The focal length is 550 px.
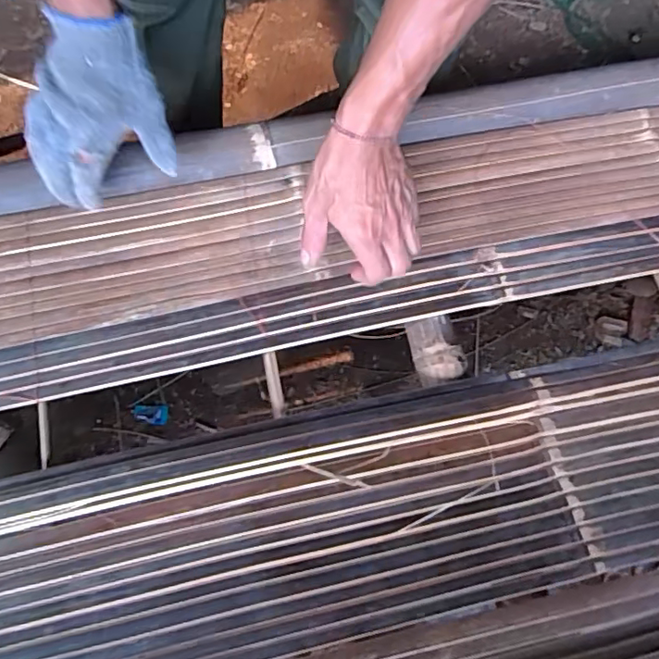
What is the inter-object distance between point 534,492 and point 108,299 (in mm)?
427

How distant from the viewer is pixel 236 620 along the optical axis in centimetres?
42.7

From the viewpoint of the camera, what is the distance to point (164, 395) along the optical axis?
0.830m

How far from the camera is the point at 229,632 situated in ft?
1.390

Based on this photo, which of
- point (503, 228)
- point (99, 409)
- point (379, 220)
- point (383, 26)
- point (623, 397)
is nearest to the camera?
point (383, 26)

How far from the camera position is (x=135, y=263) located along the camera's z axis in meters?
0.543

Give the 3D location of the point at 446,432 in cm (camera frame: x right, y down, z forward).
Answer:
(10.2, 9.0, 48.2)

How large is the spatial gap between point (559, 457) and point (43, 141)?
0.526 meters

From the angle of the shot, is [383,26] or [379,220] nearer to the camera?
[383,26]

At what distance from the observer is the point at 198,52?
0.676m

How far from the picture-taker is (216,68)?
0.736m

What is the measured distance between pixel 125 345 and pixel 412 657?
360 mm

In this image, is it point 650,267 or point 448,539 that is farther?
point 650,267

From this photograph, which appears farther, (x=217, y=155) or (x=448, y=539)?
(x=217, y=155)

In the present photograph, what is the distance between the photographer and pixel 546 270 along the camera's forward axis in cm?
54.0

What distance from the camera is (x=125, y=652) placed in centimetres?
41.5

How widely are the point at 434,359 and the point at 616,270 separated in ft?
0.660

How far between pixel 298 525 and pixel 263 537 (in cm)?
3.0

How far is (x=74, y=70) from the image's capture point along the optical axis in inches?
17.59

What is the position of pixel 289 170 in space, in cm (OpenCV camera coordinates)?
(-4.2, -16.6, 57.8)

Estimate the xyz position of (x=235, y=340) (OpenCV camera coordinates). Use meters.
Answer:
(-0.088, 0.010, 0.515)

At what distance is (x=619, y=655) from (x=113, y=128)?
0.595 meters

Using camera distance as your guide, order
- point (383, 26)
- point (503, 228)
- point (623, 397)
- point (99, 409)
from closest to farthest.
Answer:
1. point (383, 26)
2. point (623, 397)
3. point (503, 228)
4. point (99, 409)
